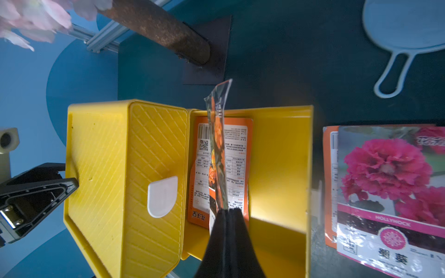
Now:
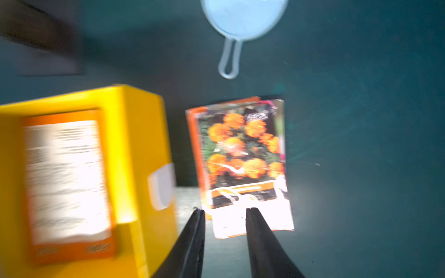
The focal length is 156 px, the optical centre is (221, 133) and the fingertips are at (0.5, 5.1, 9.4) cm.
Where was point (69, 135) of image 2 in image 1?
[227, 134]
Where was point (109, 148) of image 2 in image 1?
[254, 151]
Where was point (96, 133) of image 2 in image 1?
[245, 136]
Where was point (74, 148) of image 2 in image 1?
[230, 145]
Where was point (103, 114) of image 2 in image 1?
[253, 122]
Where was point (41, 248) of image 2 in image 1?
[196, 212]
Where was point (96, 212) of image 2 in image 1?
[236, 200]
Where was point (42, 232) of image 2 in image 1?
[199, 200]
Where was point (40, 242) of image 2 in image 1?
[196, 207]
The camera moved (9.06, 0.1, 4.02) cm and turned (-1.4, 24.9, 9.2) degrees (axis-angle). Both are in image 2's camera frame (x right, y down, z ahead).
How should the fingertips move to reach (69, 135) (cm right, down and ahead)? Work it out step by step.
Match in image 1: (227, 134)
Lens distortion: small
Without the rotation = (227, 134) rotated by (1.4, -24.9, -9.2) degrees = (156, 135)
Shift in x = 156 - 69 = 87 px
Pixels from centre = 156 - 221 = -65 px
Depth = (focal length · move right - pixels from centre · move ahead) / shift = (156 · 9.06 - (-65) · 4.02) / 87 = (1413.36 - (-261.3)) / 87 = 1674.66 / 87 = 19.2 cm
Right of the camera = (x - centre x) · depth / focal length = (69 - 221) · 19.2 / 156 = -18.7 cm
Down from the camera = (y - centre y) · depth / focal length = (135 - 133) · 19.2 / 156 = 0.2 cm
From the fingertips = (right, down, depth) - fingertips = (-18.7, 0.2, 19.2) - (0.5, 5.1, 9.4) = (-19.2, -4.9, 9.8) cm
Between the fingers? no
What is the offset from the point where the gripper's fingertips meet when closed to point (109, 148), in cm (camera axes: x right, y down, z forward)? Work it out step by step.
Match in image 1: (254, 151)
Lens distortion: small
Without the rotation = (254, 151) rotated by (1.4, -24.9, -9.2) degrees = (188, 147)
Shift in x = 188 - 109 = 79 px
Pixels from centre = 188 - 221 = -33 px
Depth = (focal length · move right - pixels from centre · move ahead) / shift = (156 · 9.06 - (-33) · 4.02) / 79 = (1413.36 - (-132.66)) / 79 = 1546.02 / 79 = 19.6 cm
Right of the camera = (x - centre x) · depth / focal length = (109 - 221) · 19.6 / 156 = -14.1 cm
Down from the camera = (y - centre y) · depth / focal length = (148 - 133) · 19.6 / 156 = 1.9 cm
From the fingertips = (right, down, depth) - fingertips = (-14.1, 1.9, 19.6) - (0.5, 5.1, 9.4) = (-14.6, -3.2, 10.2) cm
Between the fingers? no
